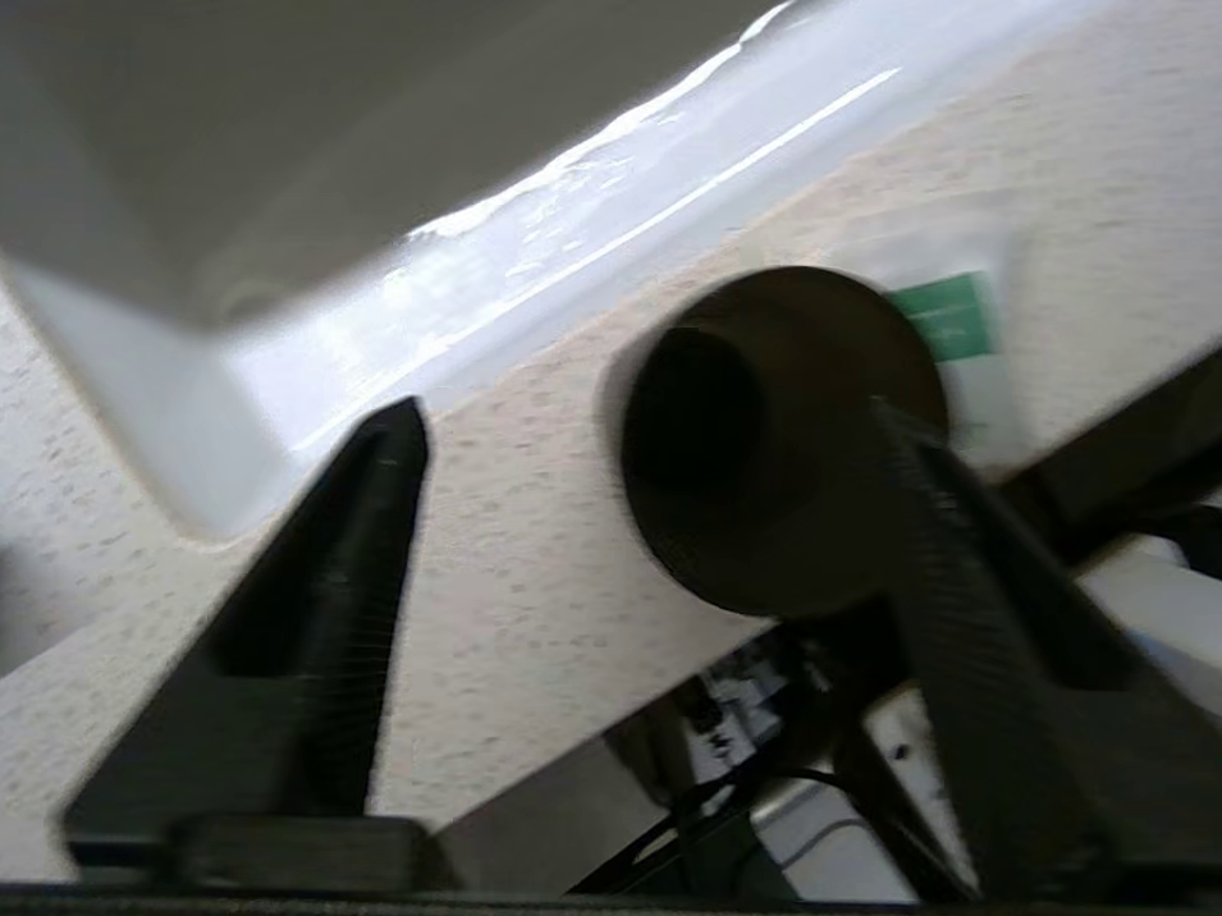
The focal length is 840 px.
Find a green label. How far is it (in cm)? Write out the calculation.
Pixel: (942, 305)
Opposite edges: (932, 281), (953, 359)
Span in pixels = sqrt((953 - 932)**2 + (359 - 281)**2) = 81 px
Real span ~ 2.7 cm
Distance from the camera = focal length * real span / span in pixels = 840 * 2.7 / 81 = 28.0 cm
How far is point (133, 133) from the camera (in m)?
0.373
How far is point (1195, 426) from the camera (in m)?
0.486
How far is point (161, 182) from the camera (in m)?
0.378
